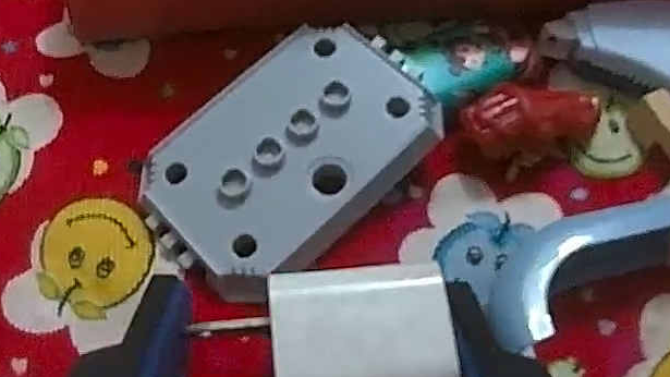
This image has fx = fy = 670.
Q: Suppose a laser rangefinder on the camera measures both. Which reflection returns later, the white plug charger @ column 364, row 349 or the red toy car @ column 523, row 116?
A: the red toy car
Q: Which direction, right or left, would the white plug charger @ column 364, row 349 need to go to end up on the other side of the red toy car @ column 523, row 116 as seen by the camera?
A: right
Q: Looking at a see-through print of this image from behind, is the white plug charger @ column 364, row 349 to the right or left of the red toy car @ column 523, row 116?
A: right
